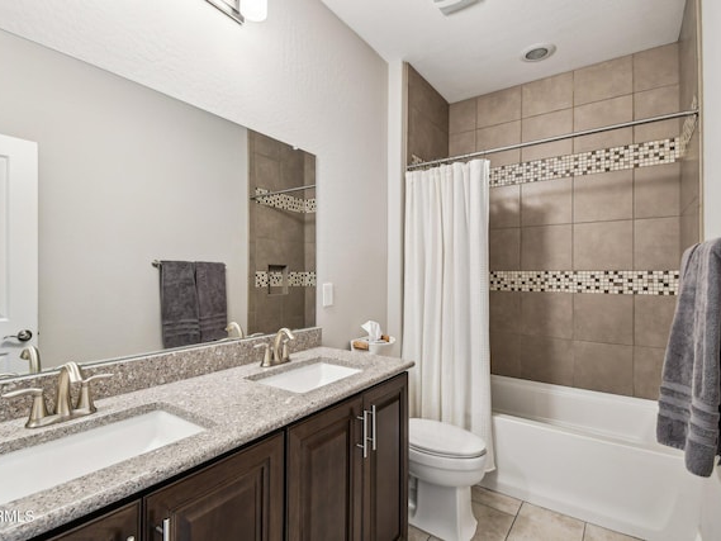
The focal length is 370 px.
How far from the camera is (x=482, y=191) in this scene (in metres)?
2.17

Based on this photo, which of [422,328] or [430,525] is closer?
[430,525]

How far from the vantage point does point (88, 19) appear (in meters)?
1.06

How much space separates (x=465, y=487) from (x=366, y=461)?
0.76 meters

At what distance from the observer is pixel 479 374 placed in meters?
2.14

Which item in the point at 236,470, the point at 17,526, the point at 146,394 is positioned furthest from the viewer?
the point at 146,394

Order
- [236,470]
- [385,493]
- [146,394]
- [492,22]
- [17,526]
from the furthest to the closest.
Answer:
[492,22]
[385,493]
[146,394]
[236,470]
[17,526]

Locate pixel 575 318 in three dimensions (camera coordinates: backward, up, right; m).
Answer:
(-2.66, -0.34, 1.51)

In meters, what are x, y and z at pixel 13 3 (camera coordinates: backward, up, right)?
(-0.93, 0.69, -0.90)

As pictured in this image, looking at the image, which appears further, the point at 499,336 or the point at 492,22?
the point at 499,336

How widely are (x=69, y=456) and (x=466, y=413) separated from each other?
192 cm

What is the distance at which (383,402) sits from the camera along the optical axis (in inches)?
55.7

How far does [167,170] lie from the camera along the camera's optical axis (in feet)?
4.16

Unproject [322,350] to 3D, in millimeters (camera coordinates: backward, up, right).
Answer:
(-1789, -385, -185)

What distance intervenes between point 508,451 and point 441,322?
2.66 feet

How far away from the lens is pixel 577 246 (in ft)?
8.73

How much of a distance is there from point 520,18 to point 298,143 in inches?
57.1

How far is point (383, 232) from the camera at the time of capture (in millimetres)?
2456

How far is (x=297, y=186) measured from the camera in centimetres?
179

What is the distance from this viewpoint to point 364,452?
1306 millimetres

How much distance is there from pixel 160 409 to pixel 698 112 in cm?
238

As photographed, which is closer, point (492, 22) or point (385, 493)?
point (385, 493)

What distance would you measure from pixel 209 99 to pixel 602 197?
8.25 feet
